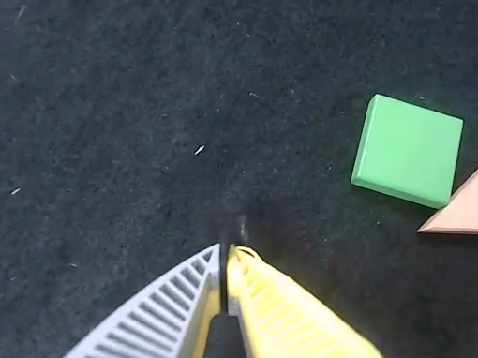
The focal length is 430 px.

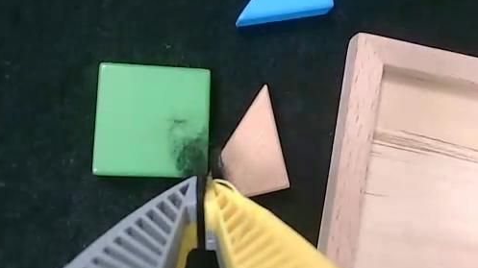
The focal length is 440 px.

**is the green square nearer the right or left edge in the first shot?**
Right.

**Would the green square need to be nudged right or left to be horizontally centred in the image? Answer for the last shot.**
Right.

